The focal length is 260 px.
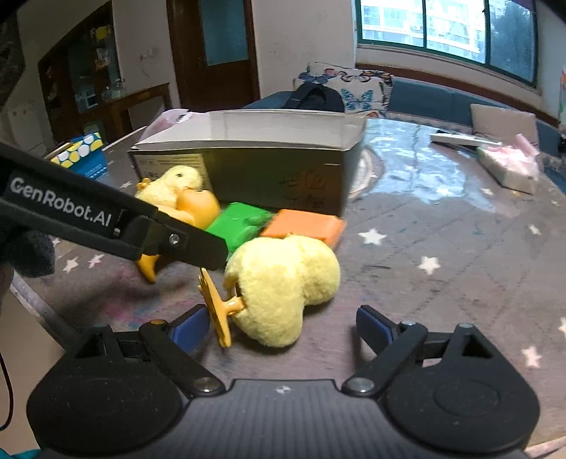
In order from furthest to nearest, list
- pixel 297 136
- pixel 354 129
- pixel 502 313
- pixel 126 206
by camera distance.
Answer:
pixel 297 136
pixel 354 129
pixel 502 313
pixel 126 206

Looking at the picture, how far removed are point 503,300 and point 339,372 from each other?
155 mm

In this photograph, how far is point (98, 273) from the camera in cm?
21.7

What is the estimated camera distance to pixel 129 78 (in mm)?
2078

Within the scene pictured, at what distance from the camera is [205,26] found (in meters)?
1.830

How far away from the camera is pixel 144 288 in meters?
0.201

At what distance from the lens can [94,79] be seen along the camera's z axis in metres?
2.183

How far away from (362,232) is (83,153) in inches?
20.03

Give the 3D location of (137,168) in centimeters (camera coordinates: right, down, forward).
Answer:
(-19.6, -10.2, 30.5)

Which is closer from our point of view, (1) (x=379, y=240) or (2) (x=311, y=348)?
(2) (x=311, y=348)

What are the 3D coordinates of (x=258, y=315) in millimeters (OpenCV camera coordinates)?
(-13, 39, 139)

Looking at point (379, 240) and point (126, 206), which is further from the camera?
point (379, 240)

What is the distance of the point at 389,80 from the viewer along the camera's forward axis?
1.389m

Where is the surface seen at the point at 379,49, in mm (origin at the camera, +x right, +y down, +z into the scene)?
(875, -1771, 1783)

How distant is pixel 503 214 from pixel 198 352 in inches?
14.56

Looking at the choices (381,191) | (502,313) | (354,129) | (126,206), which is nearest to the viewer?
(126,206)

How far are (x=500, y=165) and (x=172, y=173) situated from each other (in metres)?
0.470

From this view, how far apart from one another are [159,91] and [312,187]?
2.586 meters

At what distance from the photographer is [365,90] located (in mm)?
1408

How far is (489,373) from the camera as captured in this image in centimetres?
4.6

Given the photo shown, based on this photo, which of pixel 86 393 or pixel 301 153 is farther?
pixel 301 153

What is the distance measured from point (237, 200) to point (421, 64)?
8.245ft

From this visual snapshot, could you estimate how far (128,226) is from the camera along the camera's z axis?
6.9 centimetres
